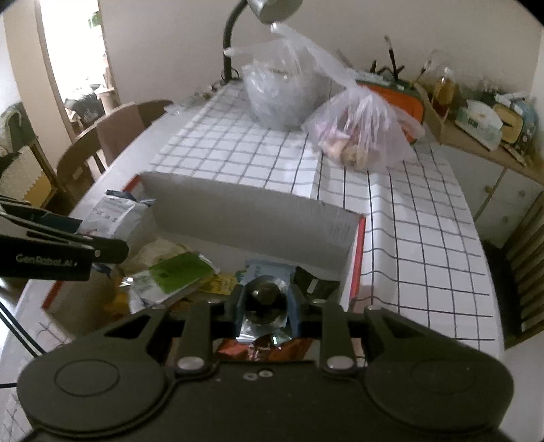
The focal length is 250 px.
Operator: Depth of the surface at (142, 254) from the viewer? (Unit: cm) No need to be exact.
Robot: 28cm.
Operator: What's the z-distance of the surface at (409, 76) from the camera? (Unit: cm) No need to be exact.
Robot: 67cm.
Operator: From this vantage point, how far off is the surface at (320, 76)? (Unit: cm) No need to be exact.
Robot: 48cm.
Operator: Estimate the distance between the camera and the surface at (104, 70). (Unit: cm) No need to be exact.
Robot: 204cm.
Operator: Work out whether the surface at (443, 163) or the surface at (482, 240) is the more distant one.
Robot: The surface at (482, 240).
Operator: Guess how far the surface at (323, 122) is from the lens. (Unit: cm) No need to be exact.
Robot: 46cm.
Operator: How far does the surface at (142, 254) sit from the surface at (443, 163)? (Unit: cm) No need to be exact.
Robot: 65cm.
